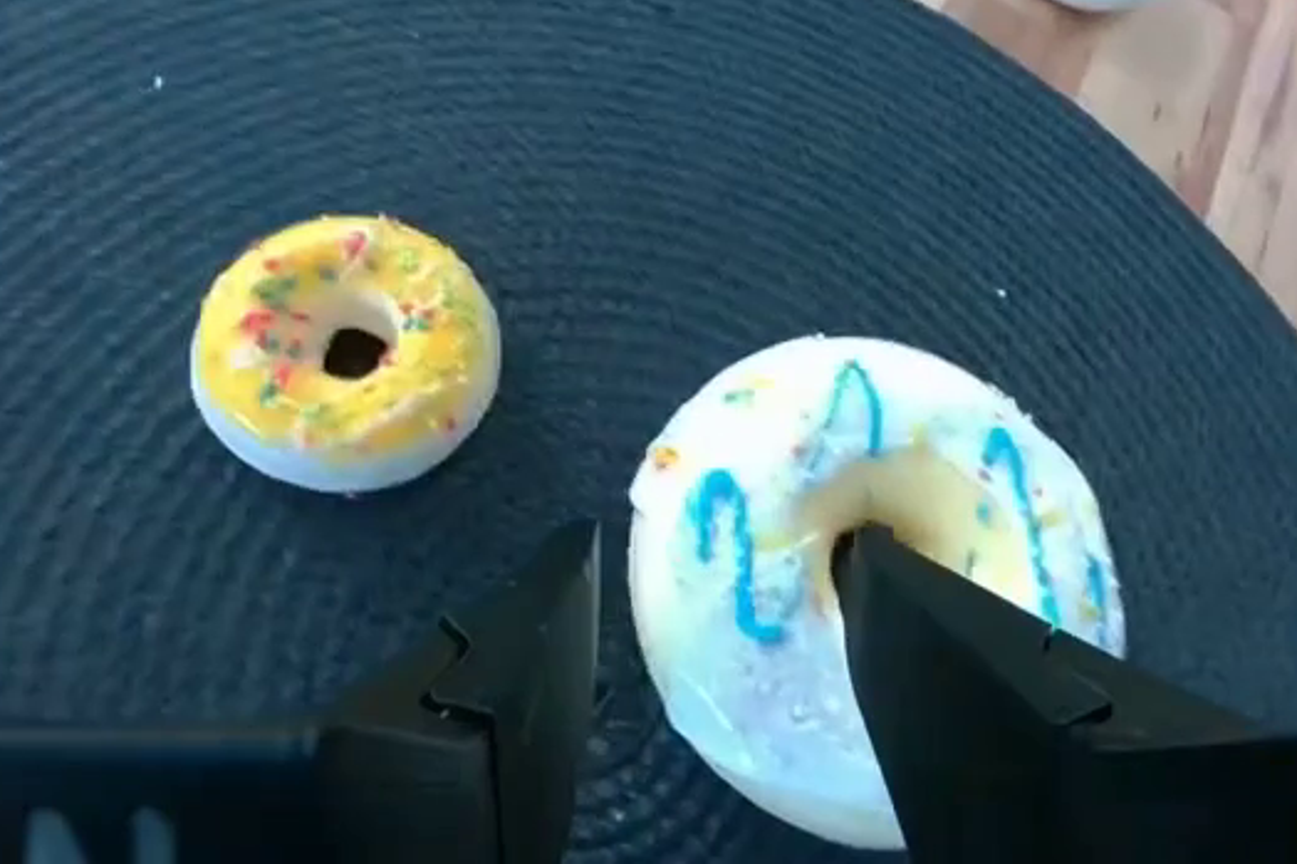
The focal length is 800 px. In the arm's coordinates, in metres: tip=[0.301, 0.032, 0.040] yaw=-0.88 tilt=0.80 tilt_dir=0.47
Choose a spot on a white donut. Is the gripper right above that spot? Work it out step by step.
White donut: pixel (840, 434)
Spot straight below the gripper: (735, 564)
Gap right in the picture ≈ 0.014 m
Gap up in the picture ≈ 0.017 m
Picture right, in the arm's axes = (cos(yaw), sin(yaw)) = (cos(-0.88), sin(-0.88)) = (0.637, -0.771)
Picture up, in the arm's axes = (-sin(yaw), cos(yaw)) = (0.771, 0.637)
Move = gap right * picture right + gap up * picture up = 0.014 * (0.637, -0.771) + 0.017 * (0.771, 0.637) = (0.022, 0.000) m
Target = tip + move = (0.301, 0.032) + (0.022, 0.000) = (0.323, 0.032) m
Distance to move = sqrt(0.022^2 + 0.000^2) = 0.022 m
Lined up (within 0.02 m)? 0.022 >= 0.02, so no
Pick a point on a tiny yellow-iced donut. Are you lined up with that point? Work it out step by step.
Tiny yellow-iced donut: pixel (345, 355)
Spot straight below the gripper: (735, 564)
Gap right in the picture ≈ -0.061 m
Gap up in the picture ≈ 0.043 m
Picture right, in the arm's axes = (cos(yaw), sin(yaw)) = (cos(-0.88), sin(-0.88)) = (0.637, -0.771)
Picture up, in the arm's axes = (-sin(yaw), cos(yaw)) = (0.771, 0.637)
Move = gap right * picture right + gap up * picture up = -0.061 * (0.637, -0.771) + 0.043 * (0.771, 0.637) = (-0.006, 0.074) m
Target = tip + move = (0.301, 0.032) + (-0.006, 0.074) = (0.295, 0.106) m
Distance to move = sqrt((-0.006)^2 + 0.074^2) = 0.074 m
Lined up (within 0.02 m)? 0.074 >= 0.02, so no
